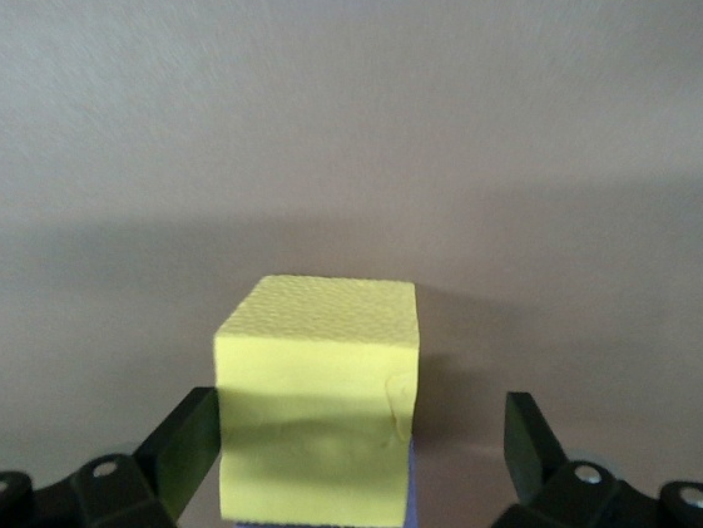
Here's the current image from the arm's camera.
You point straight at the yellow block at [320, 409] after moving 1.1 centimetres to the left and 1.3 centimetres up.
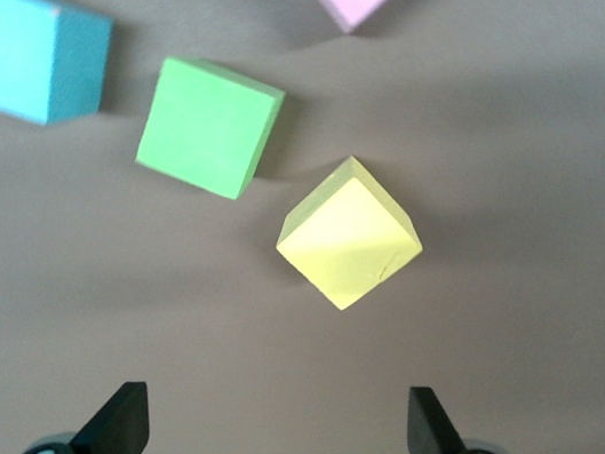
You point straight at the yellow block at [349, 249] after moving 3.5 centimetres to the right and 4.9 centimetres up.
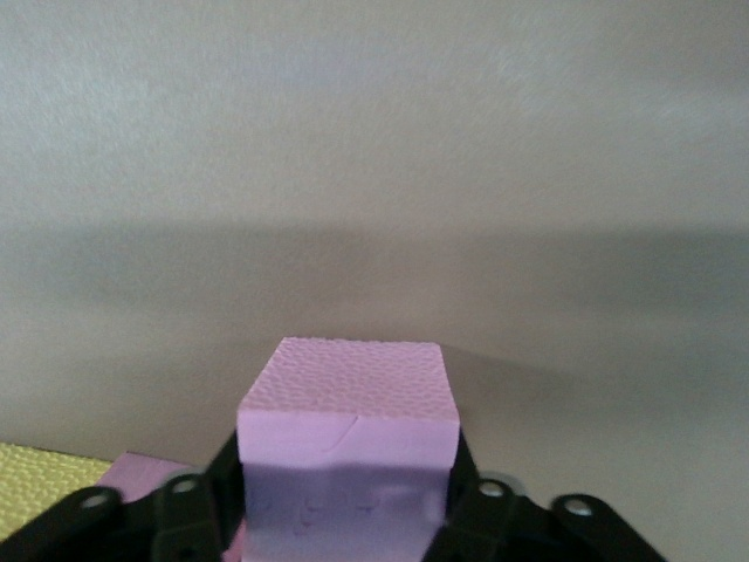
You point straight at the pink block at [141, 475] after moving 8.2 centimetres to the left and 1.3 centimetres down.
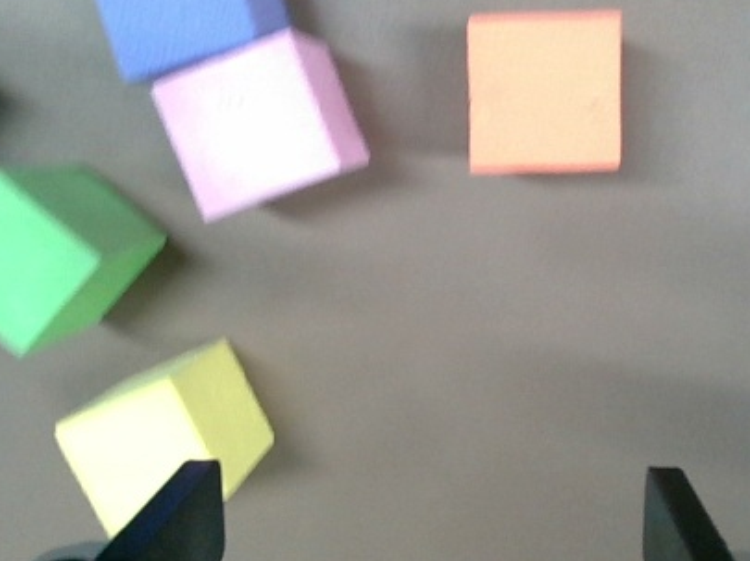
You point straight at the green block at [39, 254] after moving 18.0 centimetres to the left and 4.0 centimetres up.
